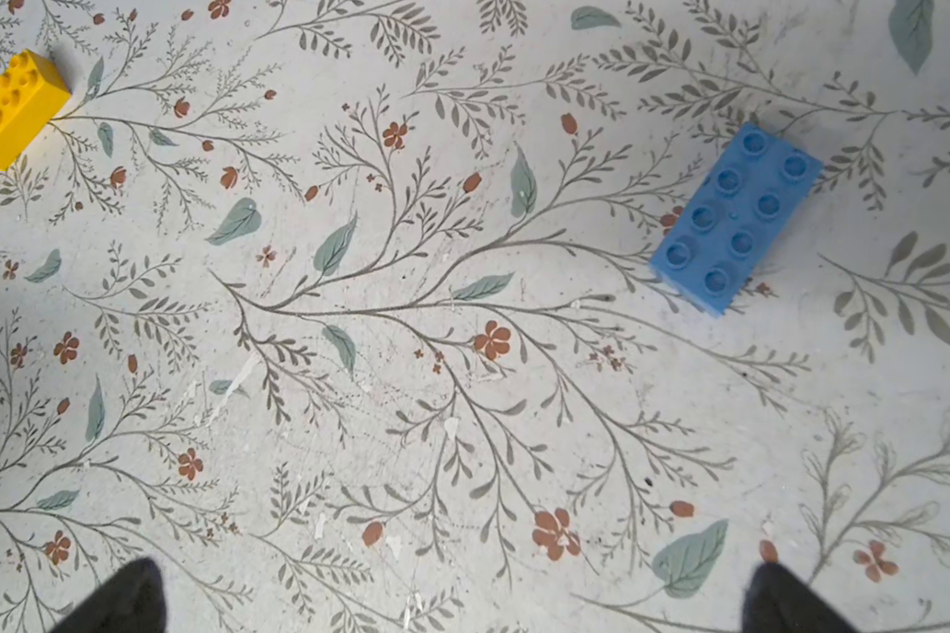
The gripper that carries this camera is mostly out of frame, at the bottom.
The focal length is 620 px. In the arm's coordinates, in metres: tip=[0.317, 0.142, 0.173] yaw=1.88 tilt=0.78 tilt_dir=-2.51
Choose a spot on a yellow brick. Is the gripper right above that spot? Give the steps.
Yellow brick: pixel (10, 113)
Spot straight below the gripper: (585, 491)
Error right in the image ≈ -0.325 m
Error up in the image ≈ 0.189 m
Image right, in the arm's axes = (cos(yaw), sin(yaw)) = (cos(1.88), sin(1.88)) = (-0.304, 0.953)
Image up, in the arm's axes = (-sin(yaw), cos(yaw)) = (-0.953, -0.304)
Move = error right · image right + error up · image up = -0.325 · (-0.304, 0.953) + 0.189 · (-0.953, -0.304) = (-0.081, -0.367) m
New position = tip + move = (0.317, 0.142) + (-0.081, -0.367) = (0.236, -0.225) m
Distance to move = √((-0.081)² + (-0.367)²) = 0.376 m
Lined up (within 0.02 m)? 0.376 ≥ 0.02, so no
